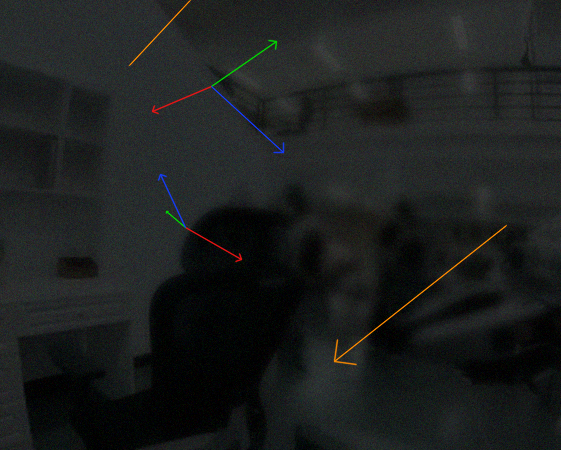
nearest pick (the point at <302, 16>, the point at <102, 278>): the point at <102, 278>
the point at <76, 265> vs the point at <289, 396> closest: the point at <76, 265>
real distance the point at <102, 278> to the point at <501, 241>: 4.64 metres
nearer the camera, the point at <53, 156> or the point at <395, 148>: the point at <53, 156>
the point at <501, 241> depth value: 4.00 metres
